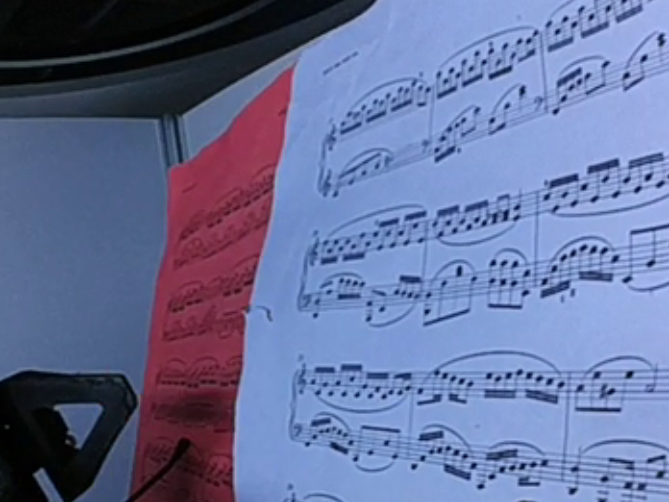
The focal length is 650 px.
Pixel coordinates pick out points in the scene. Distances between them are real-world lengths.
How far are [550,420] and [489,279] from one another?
1.68 inches

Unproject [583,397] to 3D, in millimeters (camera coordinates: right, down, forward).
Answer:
(54, 31, 132)

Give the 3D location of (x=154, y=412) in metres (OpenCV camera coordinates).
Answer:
(-0.111, 0.096, 0.380)

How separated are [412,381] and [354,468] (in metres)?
0.036

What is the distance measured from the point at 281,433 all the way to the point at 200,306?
0.133 metres

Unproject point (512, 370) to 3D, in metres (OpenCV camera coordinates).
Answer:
(0.043, 0.029, 0.152)

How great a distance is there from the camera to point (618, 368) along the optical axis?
126 mm

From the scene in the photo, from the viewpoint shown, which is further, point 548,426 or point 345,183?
point 345,183

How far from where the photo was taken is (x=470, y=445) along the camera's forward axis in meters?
0.158

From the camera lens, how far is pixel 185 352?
0.356 metres

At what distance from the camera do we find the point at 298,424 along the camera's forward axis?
0.225 metres

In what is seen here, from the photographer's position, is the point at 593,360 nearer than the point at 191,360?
Yes

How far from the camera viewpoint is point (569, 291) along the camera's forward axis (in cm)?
14.4

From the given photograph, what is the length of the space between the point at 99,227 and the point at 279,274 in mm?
710

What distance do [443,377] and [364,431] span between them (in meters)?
0.038

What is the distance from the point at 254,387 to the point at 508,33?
161 mm

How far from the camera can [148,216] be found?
96.0 centimetres

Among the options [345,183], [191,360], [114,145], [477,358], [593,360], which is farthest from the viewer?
[114,145]

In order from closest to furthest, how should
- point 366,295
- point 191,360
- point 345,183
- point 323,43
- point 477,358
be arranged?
point 477,358 → point 366,295 → point 345,183 → point 323,43 → point 191,360

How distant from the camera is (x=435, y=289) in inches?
7.28

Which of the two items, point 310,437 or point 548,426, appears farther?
point 310,437

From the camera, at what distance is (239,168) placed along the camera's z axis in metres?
0.338

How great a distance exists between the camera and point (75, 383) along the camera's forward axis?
0.268 metres
